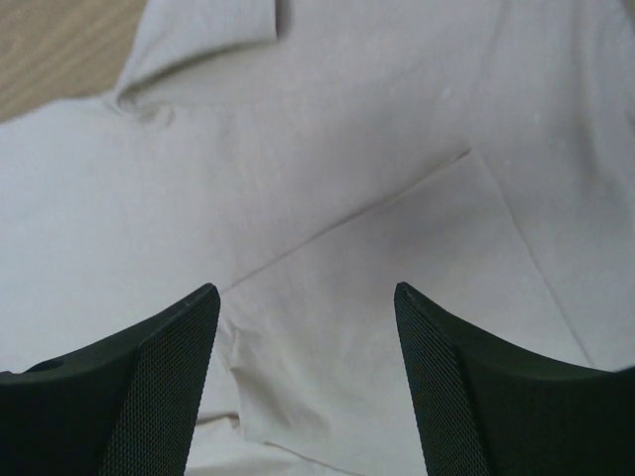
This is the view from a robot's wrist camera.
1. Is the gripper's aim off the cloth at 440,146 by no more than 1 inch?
nope
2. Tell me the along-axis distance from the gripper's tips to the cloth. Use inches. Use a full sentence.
In the pointing direction, the distance still to close between the jaws and the cloth is 2.6 inches.
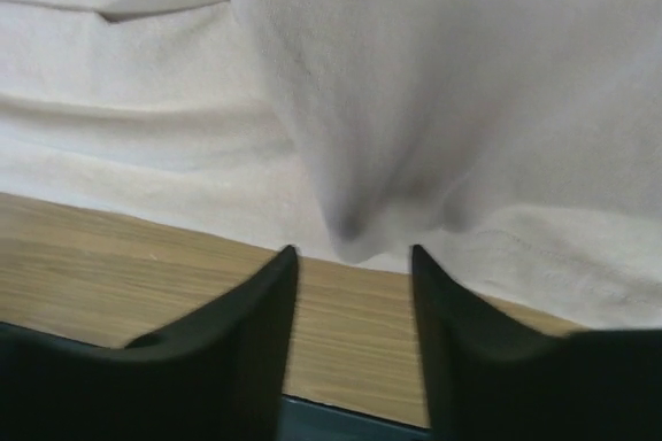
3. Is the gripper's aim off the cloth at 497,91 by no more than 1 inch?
nope
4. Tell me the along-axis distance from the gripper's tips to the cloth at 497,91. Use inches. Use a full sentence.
In the pointing direction, the distance still to close between the jaws and the cloth at 497,91 is 1.2 inches.
